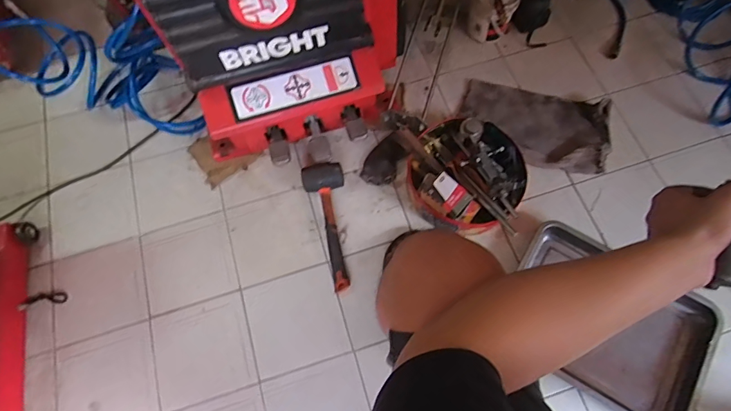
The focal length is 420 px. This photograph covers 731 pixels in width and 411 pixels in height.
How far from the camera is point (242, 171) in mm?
1024

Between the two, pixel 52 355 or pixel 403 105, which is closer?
pixel 52 355

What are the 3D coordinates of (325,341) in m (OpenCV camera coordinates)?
(-0.083, 0.285, 0.872)

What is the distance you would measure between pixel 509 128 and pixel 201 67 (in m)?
0.727

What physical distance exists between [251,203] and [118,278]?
0.327m

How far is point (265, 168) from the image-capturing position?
101.9 cm

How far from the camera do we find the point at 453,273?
0.372m

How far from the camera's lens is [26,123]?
1113 millimetres

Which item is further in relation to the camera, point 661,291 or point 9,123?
point 9,123

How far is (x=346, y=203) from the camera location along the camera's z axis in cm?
97.4

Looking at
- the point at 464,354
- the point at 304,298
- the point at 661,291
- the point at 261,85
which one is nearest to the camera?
the point at 464,354

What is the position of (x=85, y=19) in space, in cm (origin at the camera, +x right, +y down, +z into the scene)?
(-78.4, -52.2, 122.9)

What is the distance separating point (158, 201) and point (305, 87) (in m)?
0.480

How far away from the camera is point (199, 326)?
2.919 ft

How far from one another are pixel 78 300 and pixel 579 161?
1165mm

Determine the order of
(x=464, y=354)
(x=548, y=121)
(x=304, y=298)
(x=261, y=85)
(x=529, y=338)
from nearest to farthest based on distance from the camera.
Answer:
(x=464, y=354)
(x=529, y=338)
(x=261, y=85)
(x=304, y=298)
(x=548, y=121)

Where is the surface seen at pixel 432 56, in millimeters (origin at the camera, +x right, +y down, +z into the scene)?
(184, -407, 1154)

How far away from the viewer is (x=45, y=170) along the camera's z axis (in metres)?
1.066

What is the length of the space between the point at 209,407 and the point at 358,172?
58.9 cm

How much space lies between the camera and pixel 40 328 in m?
0.899

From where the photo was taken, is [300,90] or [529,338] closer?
[529,338]

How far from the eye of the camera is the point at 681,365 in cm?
80.7

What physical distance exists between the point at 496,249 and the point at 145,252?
0.790 metres
